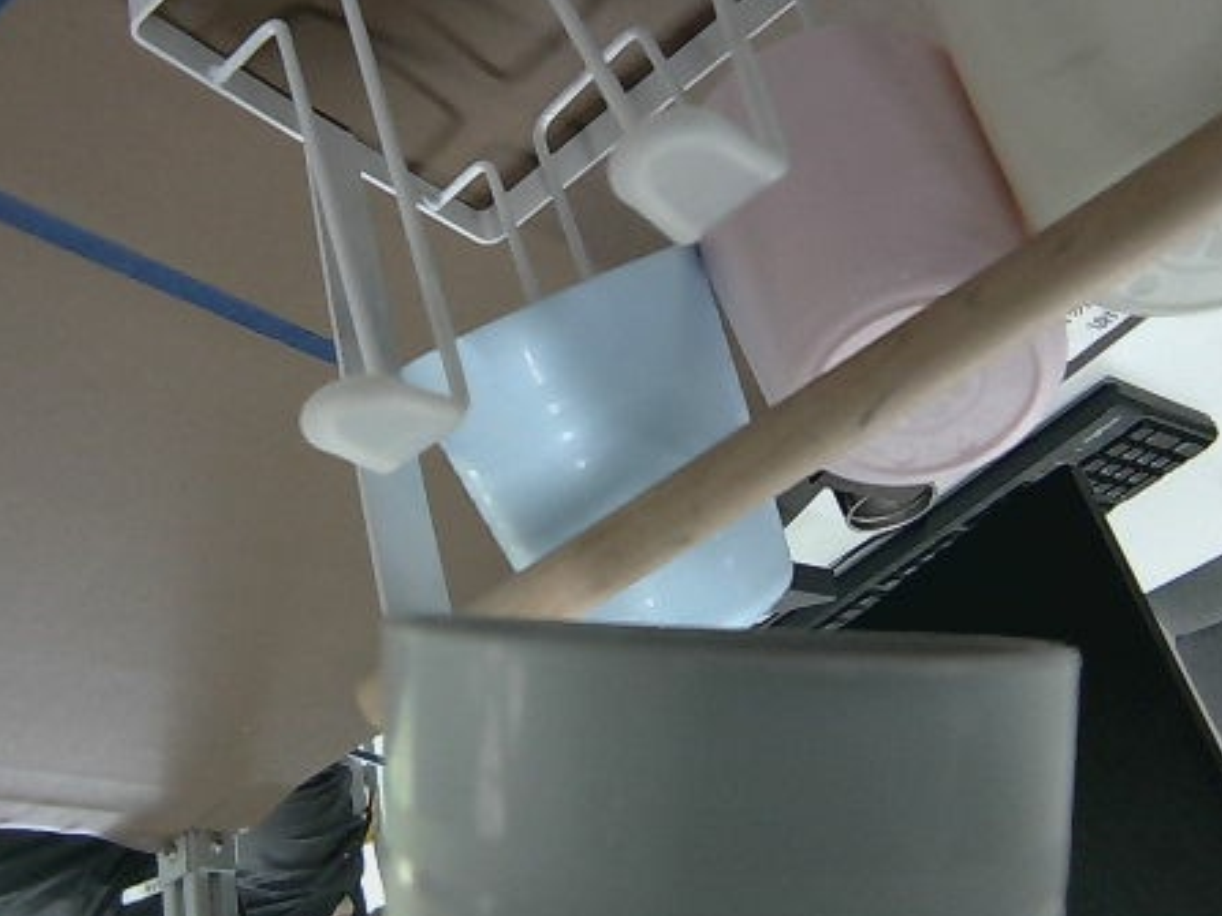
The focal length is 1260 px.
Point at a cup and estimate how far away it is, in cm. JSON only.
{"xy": [679, 816], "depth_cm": 10.3}
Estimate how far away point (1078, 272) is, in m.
0.19
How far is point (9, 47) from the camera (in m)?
0.31
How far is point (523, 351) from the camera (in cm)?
26.6
